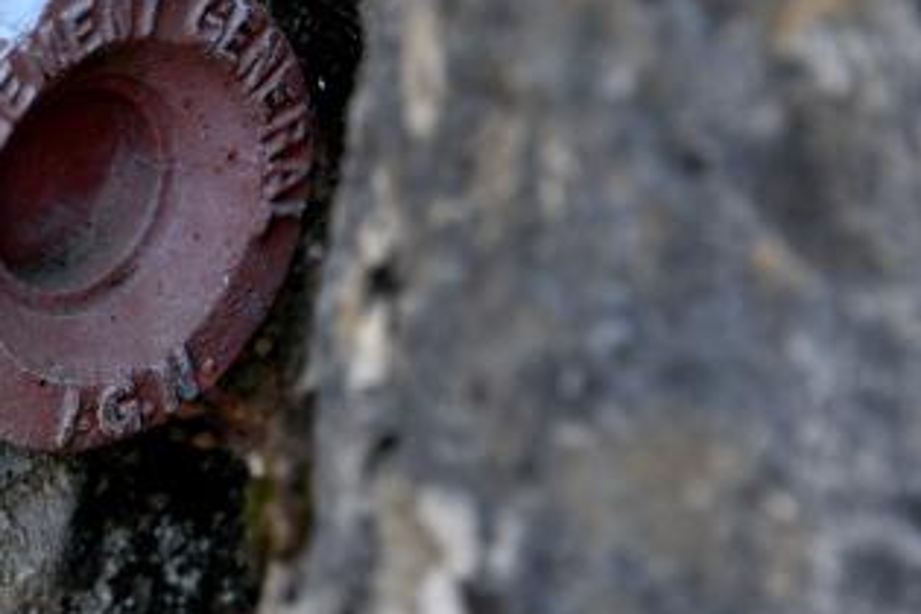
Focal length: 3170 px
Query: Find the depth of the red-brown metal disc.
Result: From the viewpoint of this photo, the red-brown metal disc is 0.362 metres away.
